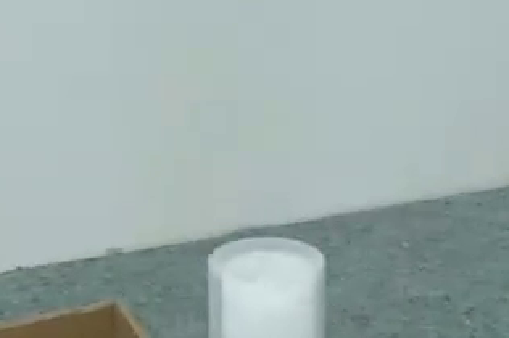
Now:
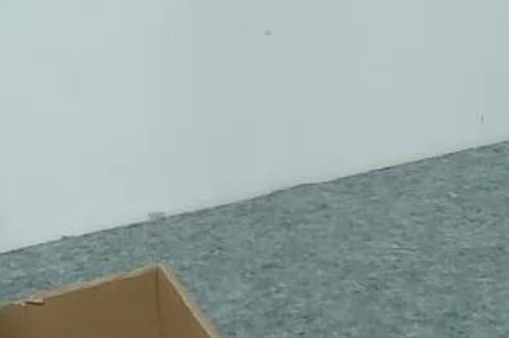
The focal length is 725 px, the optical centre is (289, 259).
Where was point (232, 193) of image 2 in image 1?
[190, 233]
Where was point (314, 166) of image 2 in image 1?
[272, 210]
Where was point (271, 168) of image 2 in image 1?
[229, 209]
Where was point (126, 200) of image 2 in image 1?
[84, 234]
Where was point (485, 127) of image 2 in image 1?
[436, 181]
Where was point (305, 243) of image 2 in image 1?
hidden
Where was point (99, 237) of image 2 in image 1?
[54, 270]
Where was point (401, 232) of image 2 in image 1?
[353, 278]
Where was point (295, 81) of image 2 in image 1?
[257, 127]
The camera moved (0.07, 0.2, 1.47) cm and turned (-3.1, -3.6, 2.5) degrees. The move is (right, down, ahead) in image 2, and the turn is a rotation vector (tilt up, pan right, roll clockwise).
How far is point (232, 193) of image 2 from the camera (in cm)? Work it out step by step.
Match in image 1: (190, 233)
Lens distortion: small
With the camera's turn undone = (190, 233) rotated by (3.1, 3.6, -2.5) degrees = (234, 197)
Shift in y = 197 − 193 = 4 px, too small to triangulate
Depth by eye ≈ 65.5 cm
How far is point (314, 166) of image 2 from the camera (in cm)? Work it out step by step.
Match in image 1: (272, 210)
Lens distortion: small
With the camera's turn undone = (272, 210) rotated by (3.1, 3.6, -2.5) degrees = (315, 170)
Shift in y = 170 − 166 = 4 px, too small to triangulate
Depth by eye ≈ 67.9 cm
